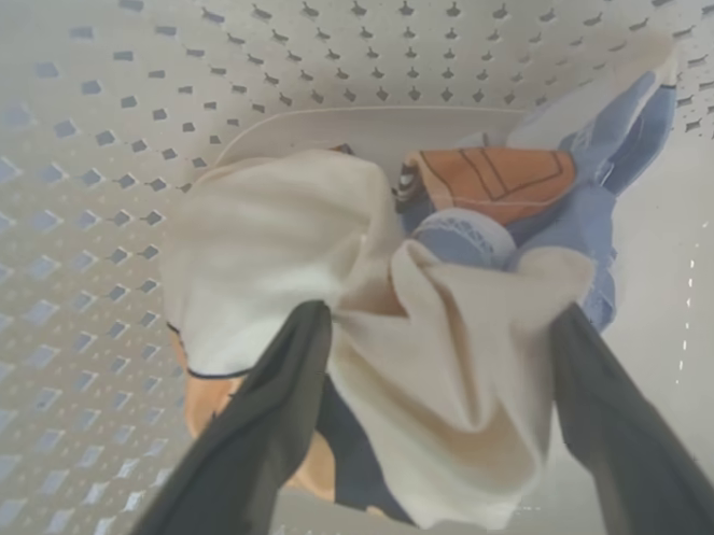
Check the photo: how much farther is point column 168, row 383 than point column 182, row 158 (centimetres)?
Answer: about 2.9 centimeters
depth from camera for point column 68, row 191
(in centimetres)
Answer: about 16.4 centimeters
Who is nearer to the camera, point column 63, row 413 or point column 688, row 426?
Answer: point column 63, row 413
